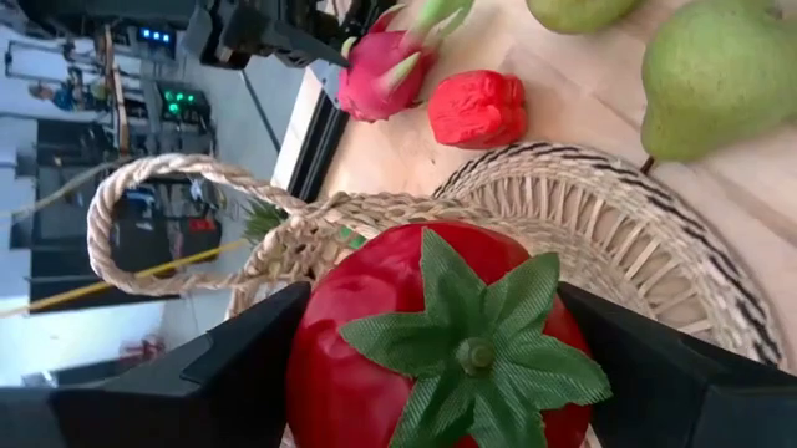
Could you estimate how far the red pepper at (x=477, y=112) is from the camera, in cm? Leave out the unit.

34

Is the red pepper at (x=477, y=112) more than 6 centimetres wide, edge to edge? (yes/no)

yes

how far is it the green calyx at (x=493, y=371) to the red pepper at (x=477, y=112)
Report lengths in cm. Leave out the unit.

30

